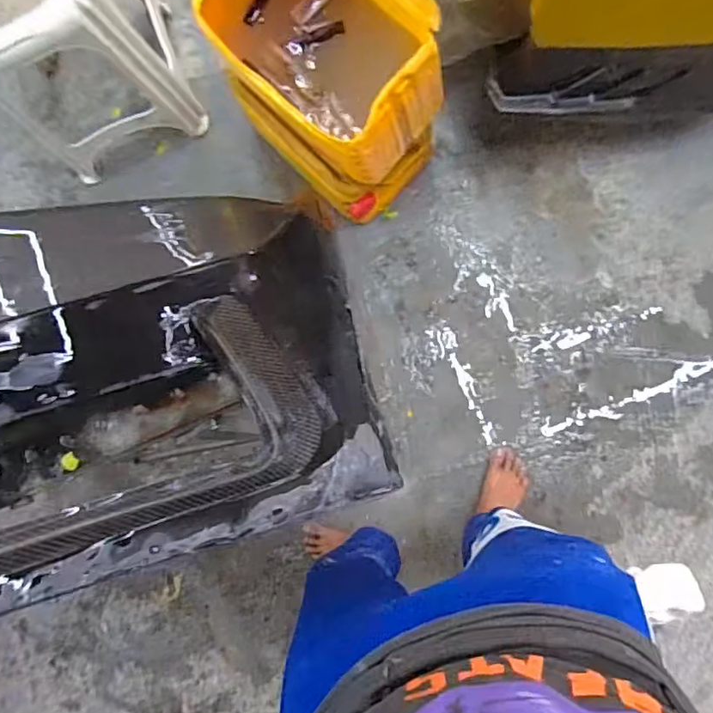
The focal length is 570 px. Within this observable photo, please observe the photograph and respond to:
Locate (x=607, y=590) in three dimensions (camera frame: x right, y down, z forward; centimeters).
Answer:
(23.5, 22.0, 51.7)

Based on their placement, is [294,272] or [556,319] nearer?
[294,272]

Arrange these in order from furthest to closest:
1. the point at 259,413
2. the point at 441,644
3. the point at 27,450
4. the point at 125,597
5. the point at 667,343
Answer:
the point at 125,597 → the point at 667,343 → the point at 27,450 → the point at 259,413 → the point at 441,644

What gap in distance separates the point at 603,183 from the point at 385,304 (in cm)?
57.3

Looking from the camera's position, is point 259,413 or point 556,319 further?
point 556,319

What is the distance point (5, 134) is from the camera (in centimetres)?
146.3

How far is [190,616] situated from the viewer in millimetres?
1405

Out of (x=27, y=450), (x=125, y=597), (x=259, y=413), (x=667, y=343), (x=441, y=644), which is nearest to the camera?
(x=441, y=644)

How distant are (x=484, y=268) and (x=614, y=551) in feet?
2.320

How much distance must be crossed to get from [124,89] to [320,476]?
4.390 feet

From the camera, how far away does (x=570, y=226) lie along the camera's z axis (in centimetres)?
134.0

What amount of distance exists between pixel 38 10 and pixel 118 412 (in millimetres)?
810

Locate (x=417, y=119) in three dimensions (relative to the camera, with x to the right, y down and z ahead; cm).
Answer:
(11.3, -43.5, 109.3)

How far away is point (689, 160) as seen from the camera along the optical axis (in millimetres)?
1262

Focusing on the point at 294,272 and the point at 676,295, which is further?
the point at 676,295

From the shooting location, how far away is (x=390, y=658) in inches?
17.28

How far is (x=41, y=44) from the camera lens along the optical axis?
1.078 meters

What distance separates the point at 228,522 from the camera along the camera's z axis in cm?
56.2

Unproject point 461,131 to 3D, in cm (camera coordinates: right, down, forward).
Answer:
(24.5, -51.7, 136.1)

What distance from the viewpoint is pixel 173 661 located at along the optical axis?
4.596ft

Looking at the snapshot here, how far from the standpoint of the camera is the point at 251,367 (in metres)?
0.642

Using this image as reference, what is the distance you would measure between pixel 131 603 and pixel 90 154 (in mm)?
1139

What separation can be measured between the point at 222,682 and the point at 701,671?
1109 mm
